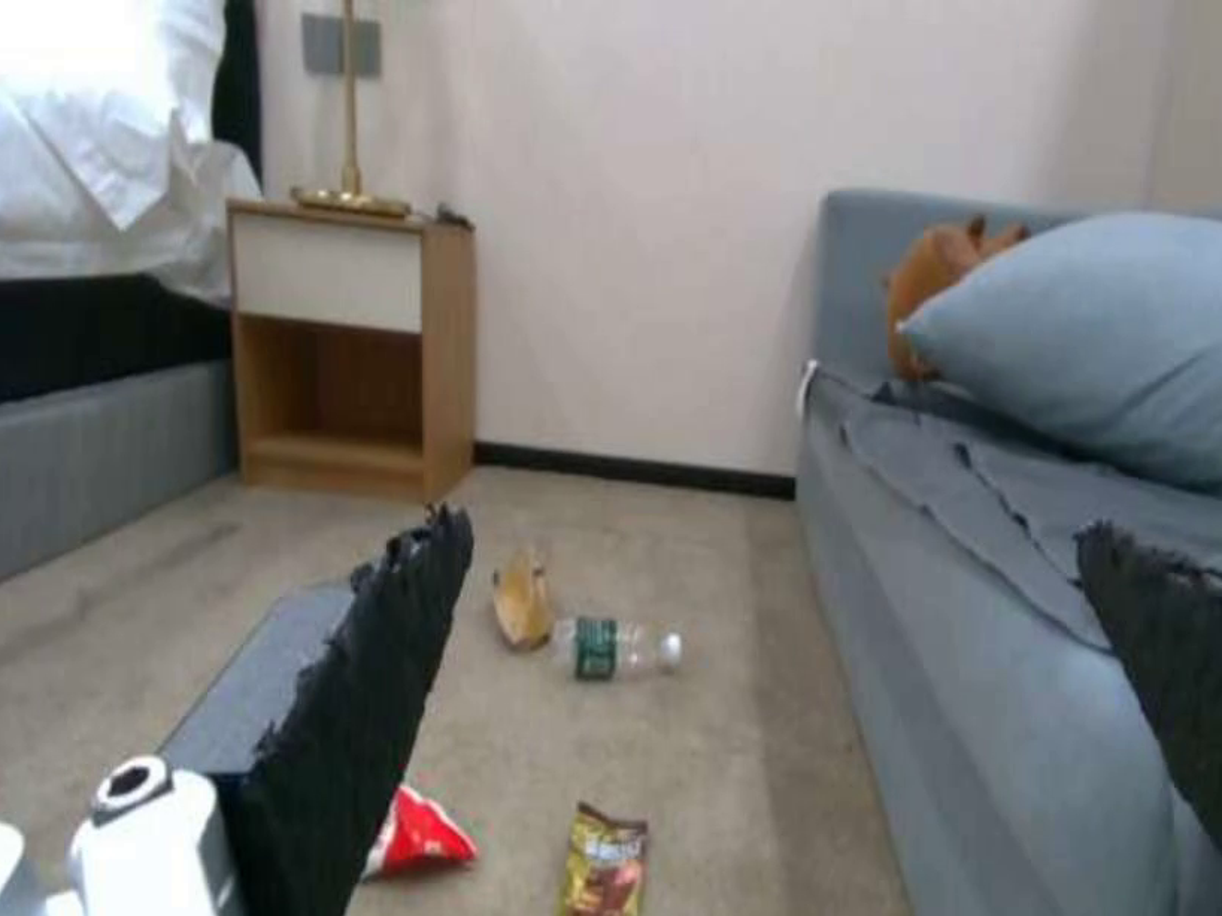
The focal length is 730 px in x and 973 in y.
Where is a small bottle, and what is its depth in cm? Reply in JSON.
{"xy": [597, 651], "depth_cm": 100.2}
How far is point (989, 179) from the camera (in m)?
1.732
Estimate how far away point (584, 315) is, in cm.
180.0
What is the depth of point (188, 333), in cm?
143.7
